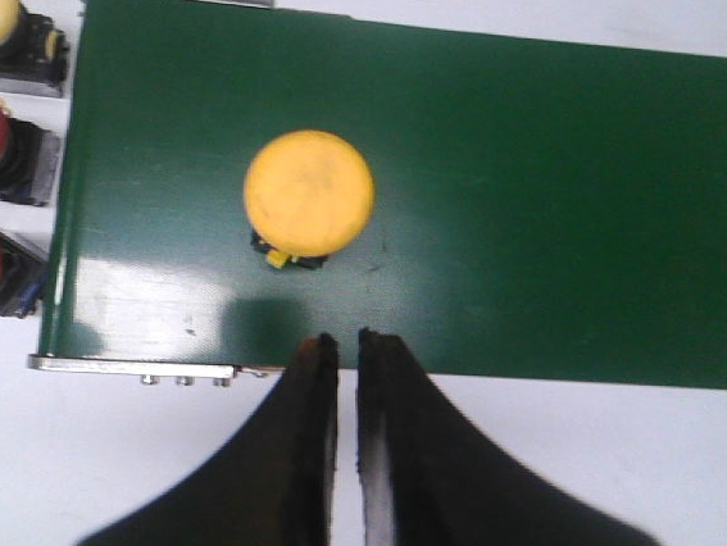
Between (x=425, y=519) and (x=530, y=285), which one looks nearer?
(x=425, y=519)

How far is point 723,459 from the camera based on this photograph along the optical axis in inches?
14.06

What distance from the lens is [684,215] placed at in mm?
286

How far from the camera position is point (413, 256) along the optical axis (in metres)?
0.268

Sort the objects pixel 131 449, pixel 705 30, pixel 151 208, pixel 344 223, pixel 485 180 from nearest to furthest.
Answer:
1. pixel 344 223
2. pixel 151 208
3. pixel 485 180
4. pixel 131 449
5. pixel 705 30

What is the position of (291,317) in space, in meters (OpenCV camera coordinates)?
(-0.029, 0.018, 0.259)

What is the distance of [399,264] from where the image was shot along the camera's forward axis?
0.875 ft

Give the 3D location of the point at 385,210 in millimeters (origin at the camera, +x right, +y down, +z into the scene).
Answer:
(9, -27, 267)

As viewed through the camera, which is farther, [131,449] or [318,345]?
[131,449]

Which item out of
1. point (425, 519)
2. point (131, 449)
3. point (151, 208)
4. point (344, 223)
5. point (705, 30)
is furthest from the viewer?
point (705, 30)

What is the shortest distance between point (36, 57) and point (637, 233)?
0.906 feet

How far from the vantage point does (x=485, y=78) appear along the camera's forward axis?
27.6 cm

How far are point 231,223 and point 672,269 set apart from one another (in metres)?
0.193

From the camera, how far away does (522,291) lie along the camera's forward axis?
0.899ft

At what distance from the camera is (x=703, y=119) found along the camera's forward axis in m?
0.289

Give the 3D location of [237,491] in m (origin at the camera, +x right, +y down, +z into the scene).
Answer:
(-0.014, 0.023, 0.069)

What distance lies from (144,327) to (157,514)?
19.6cm

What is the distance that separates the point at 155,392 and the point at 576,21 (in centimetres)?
29.7

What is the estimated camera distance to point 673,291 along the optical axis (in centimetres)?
28.3

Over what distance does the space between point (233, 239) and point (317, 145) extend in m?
0.086

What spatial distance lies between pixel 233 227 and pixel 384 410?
17.8 centimetres

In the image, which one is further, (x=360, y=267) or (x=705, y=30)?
(x=705, y=30)

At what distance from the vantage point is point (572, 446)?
34.6cm
